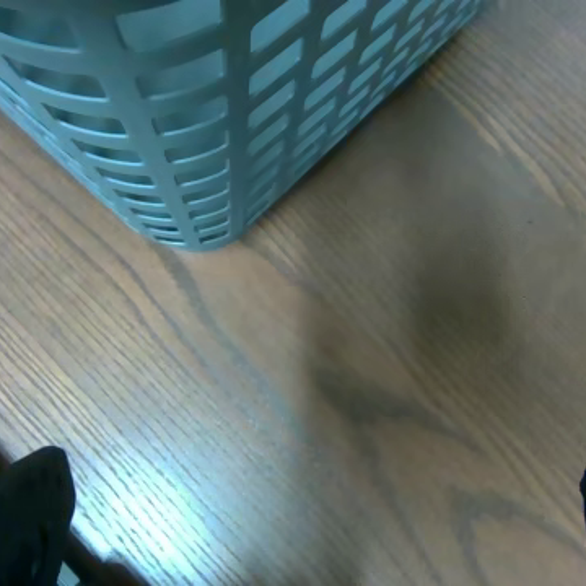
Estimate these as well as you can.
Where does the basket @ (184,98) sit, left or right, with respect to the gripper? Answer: left
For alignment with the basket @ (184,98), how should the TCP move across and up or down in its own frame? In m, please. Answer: 0.044 m to the left, 0.054 m up
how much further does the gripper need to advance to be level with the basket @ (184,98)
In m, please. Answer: approximately 0.108 m
